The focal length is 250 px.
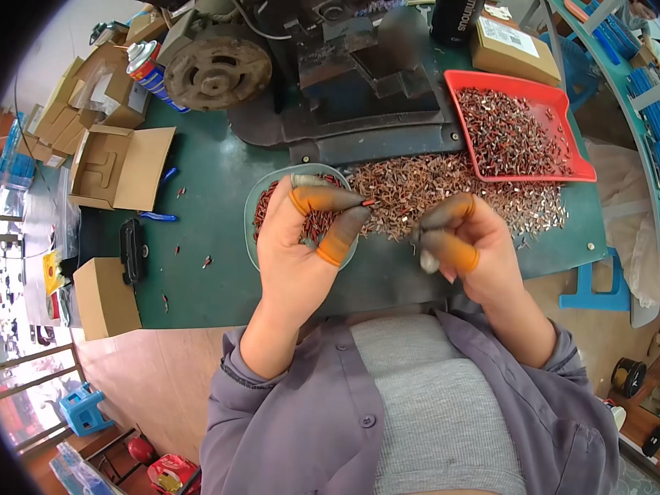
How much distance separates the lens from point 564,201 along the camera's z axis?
255 mm

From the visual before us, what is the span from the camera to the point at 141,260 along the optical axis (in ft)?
1.166

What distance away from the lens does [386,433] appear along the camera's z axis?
0.477 feet

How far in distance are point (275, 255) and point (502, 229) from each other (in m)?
0.187

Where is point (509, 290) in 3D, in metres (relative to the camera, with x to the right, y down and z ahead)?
(0.157, 0.036, 0.180)

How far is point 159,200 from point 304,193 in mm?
328

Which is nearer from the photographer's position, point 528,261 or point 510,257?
point 510,257

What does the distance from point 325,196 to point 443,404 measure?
0.178m

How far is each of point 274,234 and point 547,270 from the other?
35.7 cm

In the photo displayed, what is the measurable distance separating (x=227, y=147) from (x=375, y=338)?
335 millimetres

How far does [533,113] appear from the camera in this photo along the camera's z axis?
26.2 centimetres

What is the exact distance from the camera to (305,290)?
19.1cm

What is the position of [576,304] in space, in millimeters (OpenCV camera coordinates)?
(1221, 269, 789)

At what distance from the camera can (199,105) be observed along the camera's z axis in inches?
10.19

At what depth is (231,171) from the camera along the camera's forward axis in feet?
1.098

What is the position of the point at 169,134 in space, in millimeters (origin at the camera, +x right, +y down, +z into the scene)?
(-275, -192, 336)

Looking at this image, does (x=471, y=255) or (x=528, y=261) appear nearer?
(x=471, y=255)

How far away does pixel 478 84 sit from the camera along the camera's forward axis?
27.1 cm

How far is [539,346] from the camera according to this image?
197mm

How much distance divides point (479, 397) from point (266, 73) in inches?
14.99
